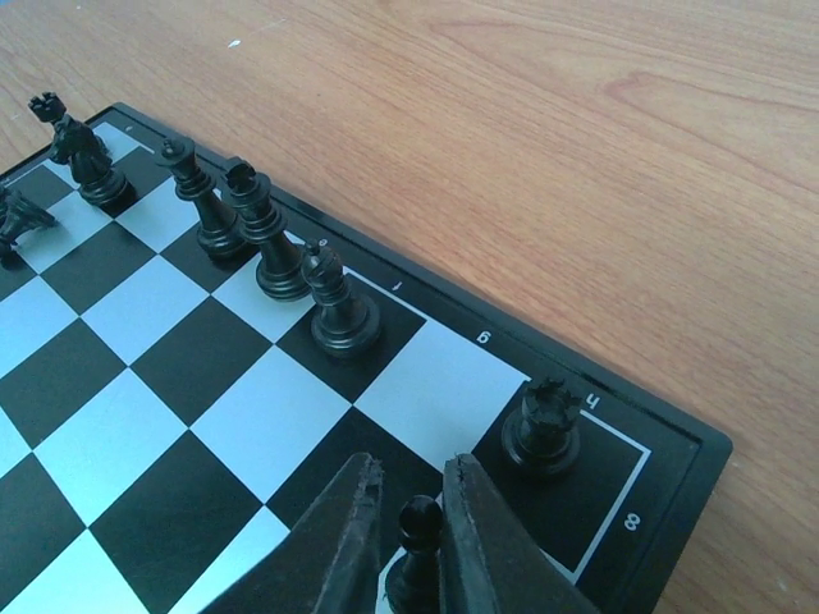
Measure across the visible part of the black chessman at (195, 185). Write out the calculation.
Real size ~ 4.1 cm
Edges: (171, 138), (232, 256)
Size in pixels = sqrt((232 - 171)**2 + (256 - 138)**2) = 133 px
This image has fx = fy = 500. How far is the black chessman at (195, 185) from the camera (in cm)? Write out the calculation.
Distance = focal length * real size / size in pixels = 500 * 4.1 / 133 = 15.4 cm
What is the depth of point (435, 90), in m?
0.234
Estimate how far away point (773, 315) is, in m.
0.146
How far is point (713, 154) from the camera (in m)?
0.186
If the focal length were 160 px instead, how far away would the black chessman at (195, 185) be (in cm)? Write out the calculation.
Distance = focal length * real size / size in pixels = 160 * 4.1 / 133 = 4.9 cm
